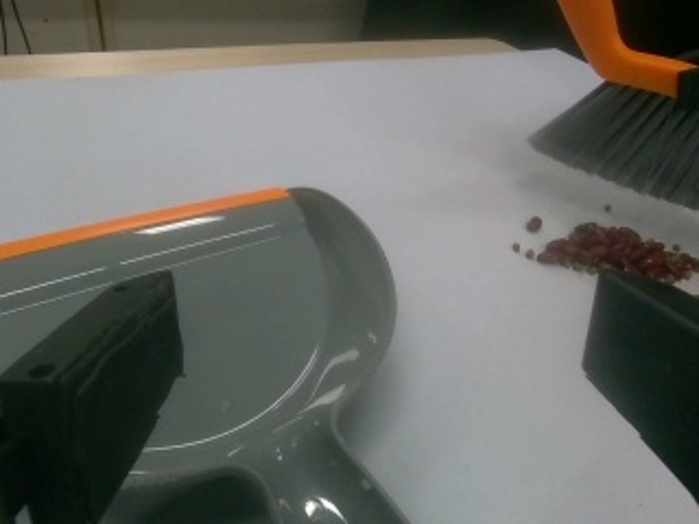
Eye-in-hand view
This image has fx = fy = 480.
estimated depth of the grey dustpan @ <234, 295> - 20.8cm
closer: the spot at <191, 302> or the spot at <239, 236> - The spot at <191, 302>
shallower of the spot at <435, 490> and the spot at <202, 280> - The spot at <435, 490>
lens-to-spot at <400, 463> distance - 16.8cm
camera range to the spot at <641, 498> - 17.7cm
viewer distance to the spot at <628, 221> - 33.0cm
